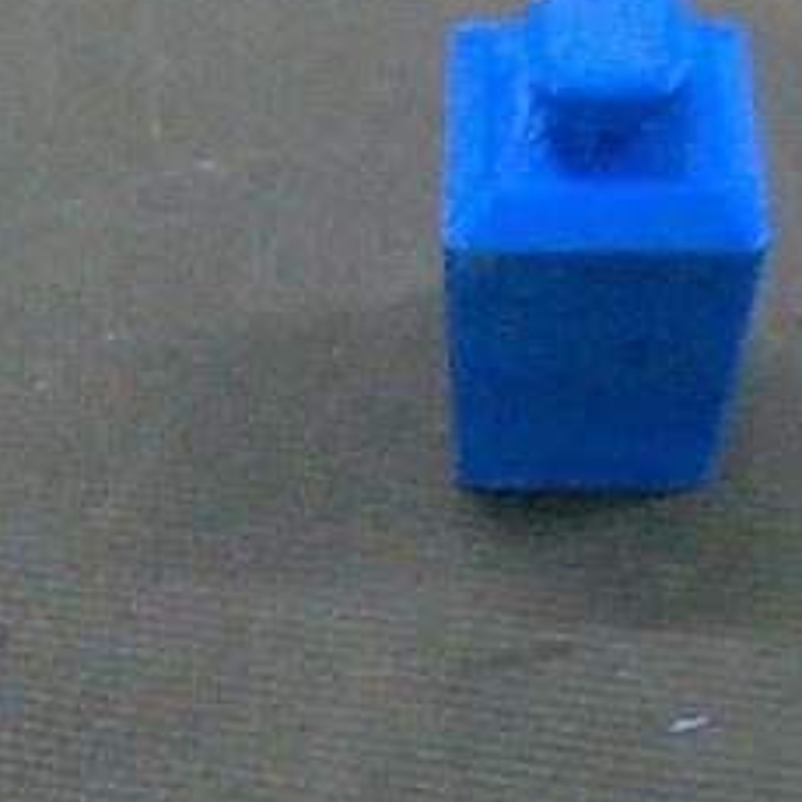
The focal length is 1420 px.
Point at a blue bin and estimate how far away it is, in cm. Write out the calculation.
Pixel: (600, 180)
Edge pixels: (443, 234), (768, 234)
Size in pixels = 768 - 443 = 325 px
Actual size ≈ 4.5 cm
Depth = focal length × actual size / size in pixels = 1420 × 4.5 / 325 = 19.7 cm
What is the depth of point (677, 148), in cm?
20.3
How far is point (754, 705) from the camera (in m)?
0.23
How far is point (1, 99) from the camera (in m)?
0.32
